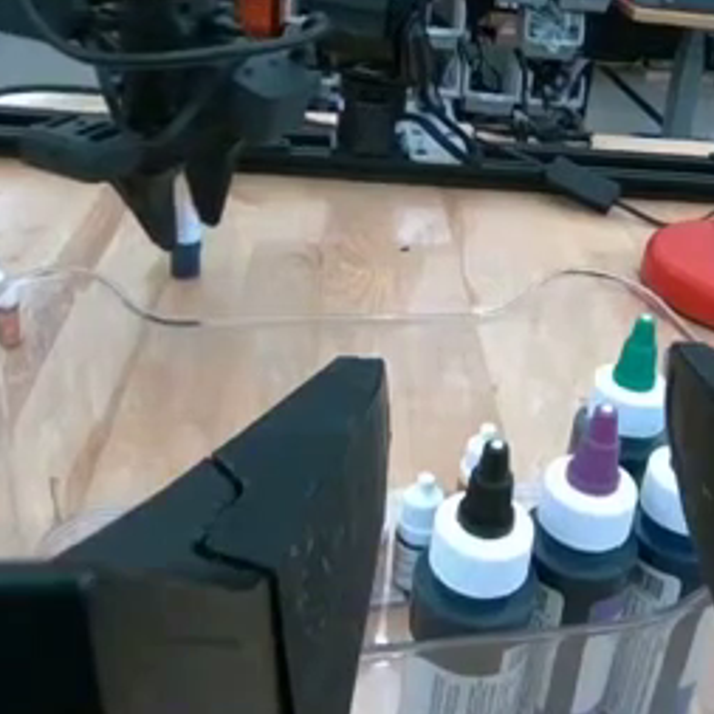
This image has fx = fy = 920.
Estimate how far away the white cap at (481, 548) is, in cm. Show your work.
Physical size ≈ 2.6 cm
Endpoints: (431, 540), (529, 557)
Apparent size = sqrt((529 - 431)^2 + (557 - 540)^2) = 99 px
Depth = focal length * physical size / apparent size = 920 * 2.6 / 99 = 24.2 cm
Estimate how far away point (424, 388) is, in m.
0.481
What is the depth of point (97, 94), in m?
0.844
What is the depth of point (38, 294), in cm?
52.3
